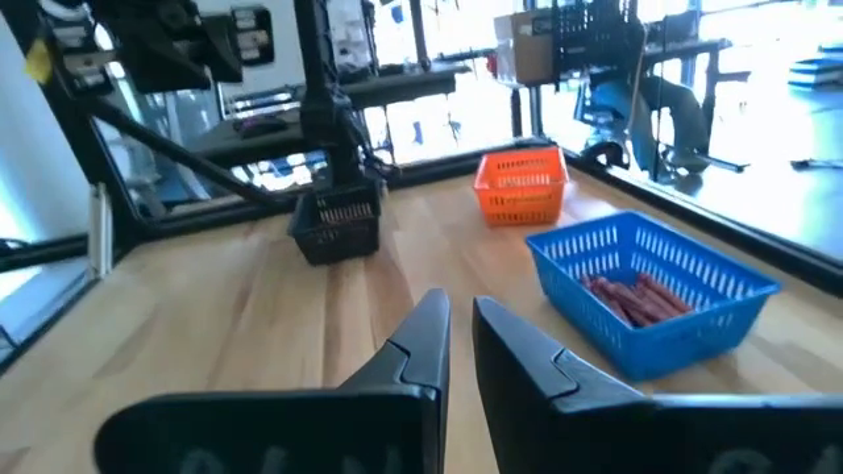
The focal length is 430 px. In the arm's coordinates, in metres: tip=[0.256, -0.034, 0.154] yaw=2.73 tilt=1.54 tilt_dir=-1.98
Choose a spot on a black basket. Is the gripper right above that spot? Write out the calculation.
Black basket: at (332, 235)
Going straight down, the gripper lands: below the image
Gap right in the image ≈ -0.143 m
Gap up in the image ≈ 0.373 m
Image right, in the arm's axes = (cos(yaw), sin(yaw)) = (cos(2.73), sin(2.73)) = (-0.916, 0.400)
Image up, in the arm's axes = (-sin(yaw), cos(yaw)) = (-0.400, -0.916)
Move = gap right × image right + gap up × image up = -0.143 × (-0.916, 0.400) + 0.373 × (-0.400, -0.916) = (-0.018, -0.399) m
Goal = tip + move = (0.256, -0.034) + (-0.018, -0.399) = (0.238, -0.433) m
Length of the move = √((-0.018)² + (-0.399)²) = 0.399 m
Lined up (within 0.02 m)? 0.399 ≥ 0.02, so no
